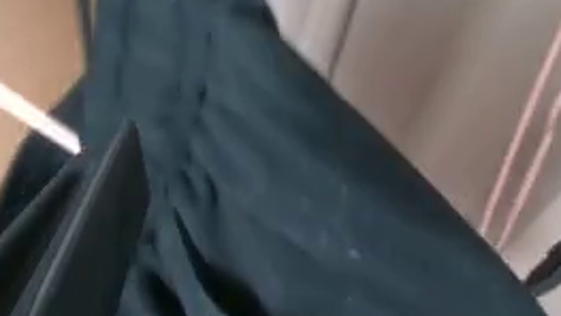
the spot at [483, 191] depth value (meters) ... 1.167
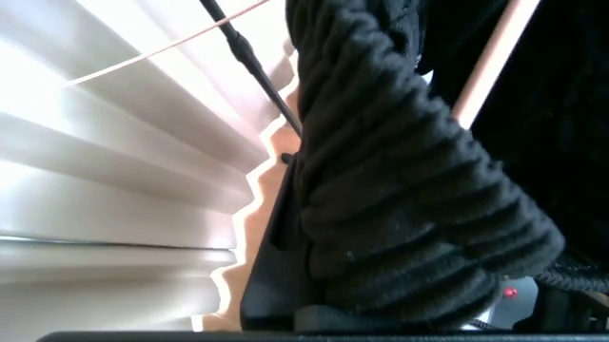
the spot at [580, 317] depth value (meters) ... 0.787
